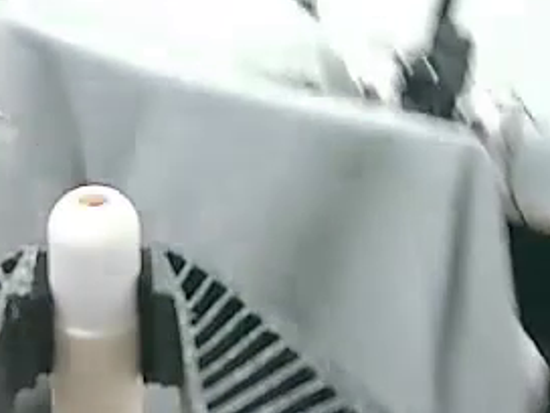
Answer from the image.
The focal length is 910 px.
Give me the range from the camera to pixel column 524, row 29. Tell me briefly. The depth is 193.2 centimeters.
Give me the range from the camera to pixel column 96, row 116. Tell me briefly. The depth is 71.5 centimeters.
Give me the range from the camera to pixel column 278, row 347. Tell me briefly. The depth is 10.6 centimeters.
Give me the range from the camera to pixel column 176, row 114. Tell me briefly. The depth is 67.9 centimeters.
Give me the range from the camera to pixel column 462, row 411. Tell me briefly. The depth is 63.5 centimeters.
